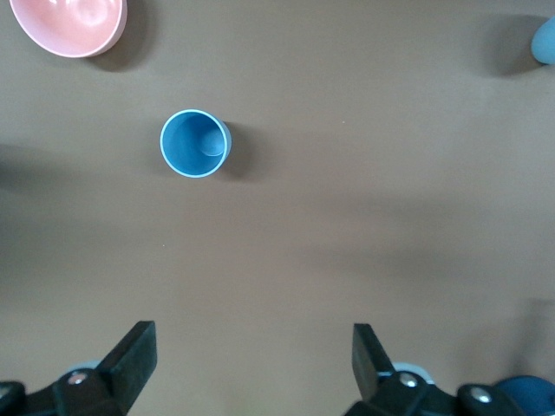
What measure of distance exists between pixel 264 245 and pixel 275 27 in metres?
0.315

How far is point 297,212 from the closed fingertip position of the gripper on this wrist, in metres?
0.360

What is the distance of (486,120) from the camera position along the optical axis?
0.478 meters

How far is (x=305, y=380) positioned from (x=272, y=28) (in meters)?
0.573

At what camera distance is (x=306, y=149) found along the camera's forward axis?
49.2 cm

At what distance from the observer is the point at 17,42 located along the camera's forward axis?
46.1 cm

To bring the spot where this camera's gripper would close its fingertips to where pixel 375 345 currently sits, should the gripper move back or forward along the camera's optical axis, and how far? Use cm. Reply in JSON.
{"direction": "back", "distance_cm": 3.7}

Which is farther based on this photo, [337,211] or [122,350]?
[337,211]

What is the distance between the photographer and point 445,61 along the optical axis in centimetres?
45.9

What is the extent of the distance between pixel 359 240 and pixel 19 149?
1.753 ft

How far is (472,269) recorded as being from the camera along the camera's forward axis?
1.762 feet

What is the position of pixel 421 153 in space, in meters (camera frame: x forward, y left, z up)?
(0.491, -0.209, 0.082)

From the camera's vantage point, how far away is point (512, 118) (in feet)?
1.564

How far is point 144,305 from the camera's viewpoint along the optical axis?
56.3cm

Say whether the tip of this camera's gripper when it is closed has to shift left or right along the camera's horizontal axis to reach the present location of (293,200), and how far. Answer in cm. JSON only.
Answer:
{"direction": "right", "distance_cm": 3.2}

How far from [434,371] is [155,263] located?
0.517 meters

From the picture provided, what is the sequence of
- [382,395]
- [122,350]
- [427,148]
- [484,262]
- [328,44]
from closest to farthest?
[382,395] → [122,350] → [328,44] → [427,148] → [484,262]

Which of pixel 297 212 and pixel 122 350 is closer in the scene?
pixel 122 350

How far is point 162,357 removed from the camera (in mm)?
589

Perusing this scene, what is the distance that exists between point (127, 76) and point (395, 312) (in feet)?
1.810

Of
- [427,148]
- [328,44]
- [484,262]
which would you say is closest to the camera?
[328,44]

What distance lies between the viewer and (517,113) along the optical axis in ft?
1.558

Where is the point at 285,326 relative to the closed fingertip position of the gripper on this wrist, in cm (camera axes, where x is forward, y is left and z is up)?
(40.5, -2.1, -13.9)

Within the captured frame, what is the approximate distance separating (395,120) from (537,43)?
203mm

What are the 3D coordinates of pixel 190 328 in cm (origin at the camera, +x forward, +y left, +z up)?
(57.3, 15.3, -20.5)

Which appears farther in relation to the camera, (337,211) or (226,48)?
(337,211)

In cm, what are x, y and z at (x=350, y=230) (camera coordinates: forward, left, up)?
(52.3, -11.1, -3.2)
